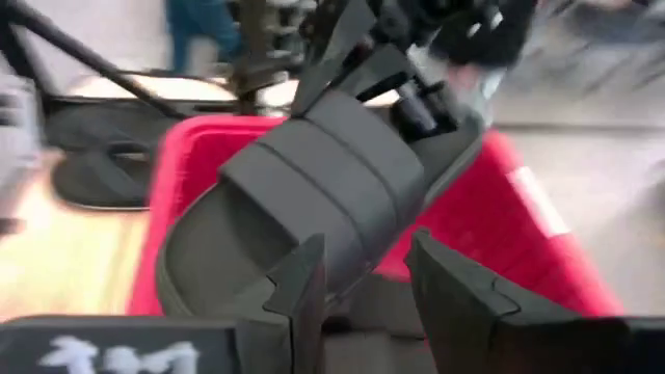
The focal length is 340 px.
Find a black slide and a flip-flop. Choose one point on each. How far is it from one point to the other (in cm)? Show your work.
Black slide: pixel (283, 197), depth ≈ 17.2 cm
Flip-flop: pixel (100, 178), depth ≈ 54.5 cm
Difference in the image plane ≈ 35.7 cm
Depth difference = 54.5 − 17.2 = 37.3 cm
Straight-line distance = √(difference in the image plane² + depth difference²) = √(35.7² + 37.3²) = 51.6 cm
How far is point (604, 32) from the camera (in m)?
2.901
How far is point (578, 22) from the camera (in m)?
2.987
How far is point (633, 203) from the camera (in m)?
2.162
